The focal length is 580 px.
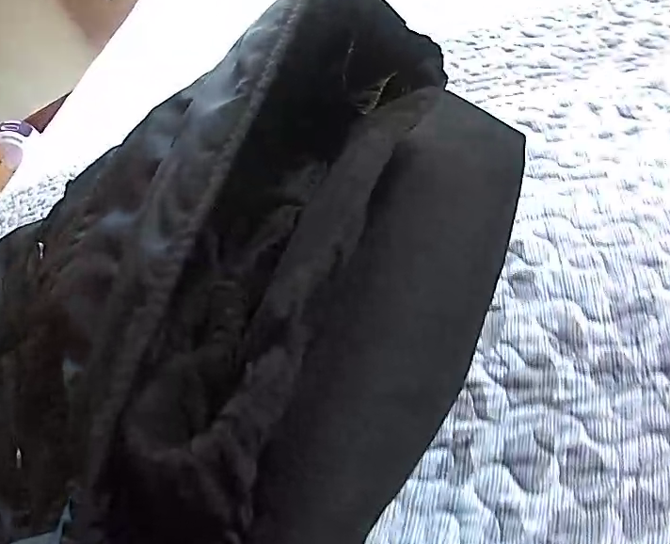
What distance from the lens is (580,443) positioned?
0.786 ft

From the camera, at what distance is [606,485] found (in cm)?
22.2

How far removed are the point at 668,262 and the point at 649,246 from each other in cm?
1.5

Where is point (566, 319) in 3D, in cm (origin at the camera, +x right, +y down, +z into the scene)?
(12.2, 2.0, 28.6)

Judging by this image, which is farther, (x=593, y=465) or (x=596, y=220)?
(x=596, y=220)

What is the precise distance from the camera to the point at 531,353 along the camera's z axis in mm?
282

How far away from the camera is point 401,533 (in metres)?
0.246

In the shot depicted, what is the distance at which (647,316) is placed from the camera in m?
0.264

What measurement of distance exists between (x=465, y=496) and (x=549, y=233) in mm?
162

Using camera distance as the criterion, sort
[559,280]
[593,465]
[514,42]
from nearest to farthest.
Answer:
[593,465]
[559,280]
[514,42]

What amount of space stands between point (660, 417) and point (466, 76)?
353 millimetres

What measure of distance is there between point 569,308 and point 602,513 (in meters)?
0.110

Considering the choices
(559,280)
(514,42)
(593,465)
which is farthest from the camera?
(514,42)

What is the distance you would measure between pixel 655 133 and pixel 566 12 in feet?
0.708

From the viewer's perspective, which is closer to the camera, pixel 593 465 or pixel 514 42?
pixel 593 465

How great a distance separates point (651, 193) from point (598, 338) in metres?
0.111

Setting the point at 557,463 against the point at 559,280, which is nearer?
the point at 557,463

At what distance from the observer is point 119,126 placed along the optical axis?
0.792m

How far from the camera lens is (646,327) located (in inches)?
10.26

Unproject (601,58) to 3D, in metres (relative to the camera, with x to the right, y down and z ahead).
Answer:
(0.232, -0.181, 0.427)

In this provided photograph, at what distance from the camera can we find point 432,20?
598mm

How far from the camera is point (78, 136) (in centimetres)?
84.7

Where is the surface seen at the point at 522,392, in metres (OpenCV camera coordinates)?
(0.094, 0.055, 0.270)
